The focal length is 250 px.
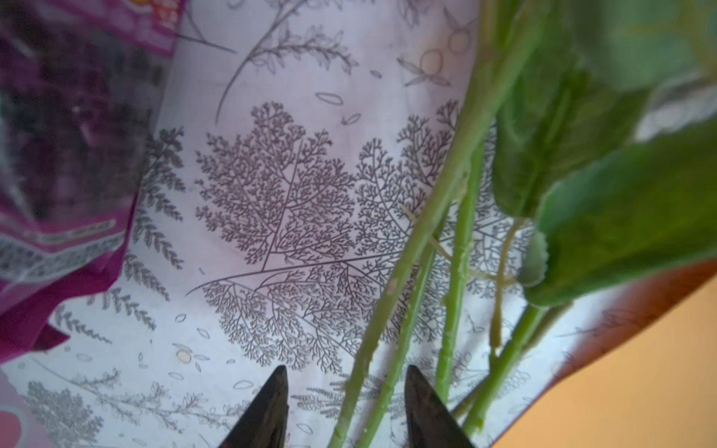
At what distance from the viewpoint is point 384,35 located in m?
0.074

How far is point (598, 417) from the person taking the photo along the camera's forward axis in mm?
106

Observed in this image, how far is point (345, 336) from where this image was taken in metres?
0.107

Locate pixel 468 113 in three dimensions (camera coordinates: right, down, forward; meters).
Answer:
(0.036, -0.034, 0.075)

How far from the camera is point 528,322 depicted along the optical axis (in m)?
0.096

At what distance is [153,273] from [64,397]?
10.6 cm

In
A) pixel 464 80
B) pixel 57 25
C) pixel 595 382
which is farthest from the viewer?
pixel 595 382

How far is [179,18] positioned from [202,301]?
9.7 cm

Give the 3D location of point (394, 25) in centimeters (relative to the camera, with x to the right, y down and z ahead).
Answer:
(1.4, -5.7, 7.3)

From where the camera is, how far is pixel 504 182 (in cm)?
8.0

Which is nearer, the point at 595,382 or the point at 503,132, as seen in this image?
the point at 503,132

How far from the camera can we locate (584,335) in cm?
9.6

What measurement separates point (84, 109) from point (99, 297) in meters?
0.089

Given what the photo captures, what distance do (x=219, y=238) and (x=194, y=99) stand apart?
0.047 meters

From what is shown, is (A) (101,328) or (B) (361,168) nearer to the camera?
(B) (361,168)

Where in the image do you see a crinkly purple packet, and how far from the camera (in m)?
[58, 155], 0.065 m

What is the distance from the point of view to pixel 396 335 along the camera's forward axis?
104 mm

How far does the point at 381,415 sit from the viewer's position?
0.389ft
